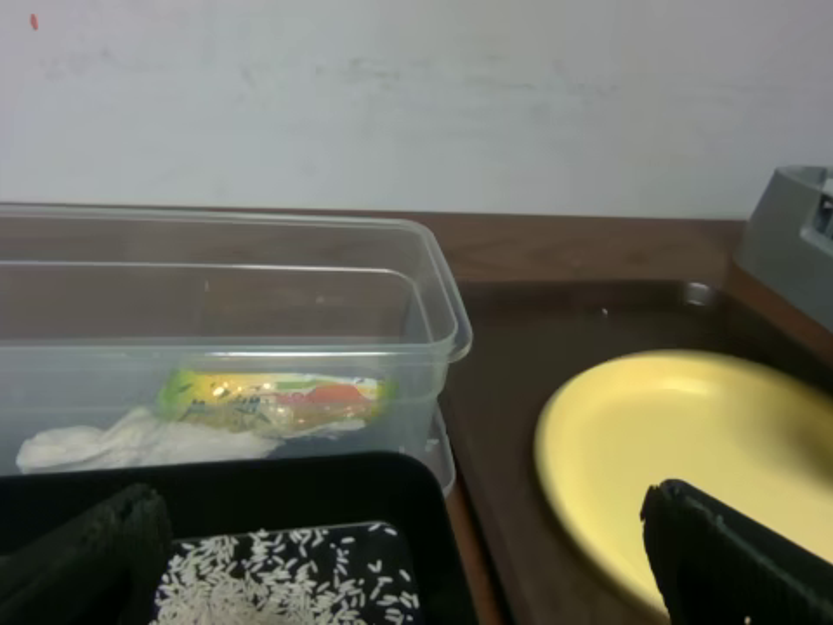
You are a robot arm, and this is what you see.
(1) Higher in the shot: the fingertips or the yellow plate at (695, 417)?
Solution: the yellow plate at (695, 417)
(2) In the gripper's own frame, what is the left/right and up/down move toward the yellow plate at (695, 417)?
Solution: 18.8 cm right / 14.7 cm down
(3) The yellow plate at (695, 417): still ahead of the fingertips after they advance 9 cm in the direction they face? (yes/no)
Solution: yes
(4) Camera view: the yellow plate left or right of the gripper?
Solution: right
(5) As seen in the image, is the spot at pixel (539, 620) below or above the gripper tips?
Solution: below
